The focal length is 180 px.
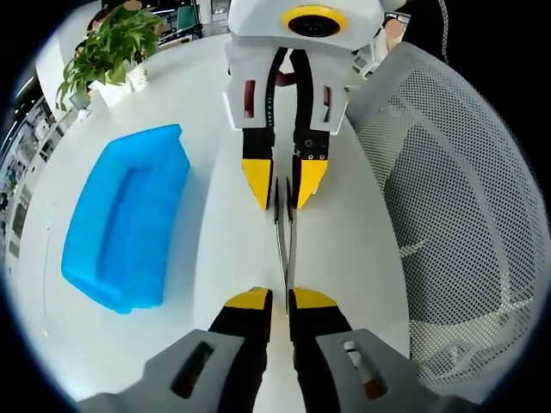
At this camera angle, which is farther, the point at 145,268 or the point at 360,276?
the point at 360,276

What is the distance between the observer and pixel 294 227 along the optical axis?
0.154 meters

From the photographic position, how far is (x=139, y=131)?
0.229m

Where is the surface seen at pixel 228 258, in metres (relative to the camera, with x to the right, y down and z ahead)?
(-0.041, 0.042, 0.139)

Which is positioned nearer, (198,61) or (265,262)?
(265,262)

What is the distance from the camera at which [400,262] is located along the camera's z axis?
137mm

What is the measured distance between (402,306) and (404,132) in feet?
0.683

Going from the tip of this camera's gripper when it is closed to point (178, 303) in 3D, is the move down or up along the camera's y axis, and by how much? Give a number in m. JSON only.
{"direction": "down", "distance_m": 0.021}

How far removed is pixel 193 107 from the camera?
252 mm

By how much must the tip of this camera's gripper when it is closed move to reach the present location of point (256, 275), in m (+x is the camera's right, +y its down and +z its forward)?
(-0.020, -0.005, 0.018)

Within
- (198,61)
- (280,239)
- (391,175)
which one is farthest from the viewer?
(198,61)

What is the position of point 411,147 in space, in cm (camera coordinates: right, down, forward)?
(16.8, -7.5, 17.6)

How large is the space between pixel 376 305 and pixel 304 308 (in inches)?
3.37

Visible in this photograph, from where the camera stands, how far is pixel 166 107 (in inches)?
10.28

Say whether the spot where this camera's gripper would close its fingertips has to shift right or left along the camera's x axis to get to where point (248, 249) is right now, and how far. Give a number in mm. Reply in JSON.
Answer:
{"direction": "left", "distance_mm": 28}

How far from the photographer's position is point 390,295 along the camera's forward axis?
0.123 metres

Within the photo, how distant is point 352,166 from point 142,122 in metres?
0.361

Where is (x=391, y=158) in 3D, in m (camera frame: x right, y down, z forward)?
(0.150, -0.064, 0.203)

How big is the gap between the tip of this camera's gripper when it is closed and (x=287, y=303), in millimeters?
17

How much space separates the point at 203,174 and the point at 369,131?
0.783 ft

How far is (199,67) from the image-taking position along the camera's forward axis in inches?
14.94

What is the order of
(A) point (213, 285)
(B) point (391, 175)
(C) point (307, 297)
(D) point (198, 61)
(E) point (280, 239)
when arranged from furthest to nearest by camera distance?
(D) point (198, 61) → (B) point (391, 175) → (E) point (280, 239) → (A) point (213, 285) → (C) point (307, 297)

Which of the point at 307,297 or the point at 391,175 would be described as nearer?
the point at 307,297

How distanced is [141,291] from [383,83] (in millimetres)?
360

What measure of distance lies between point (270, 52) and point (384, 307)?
209 mm

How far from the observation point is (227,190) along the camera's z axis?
17.0cm

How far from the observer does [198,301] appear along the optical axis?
120mm
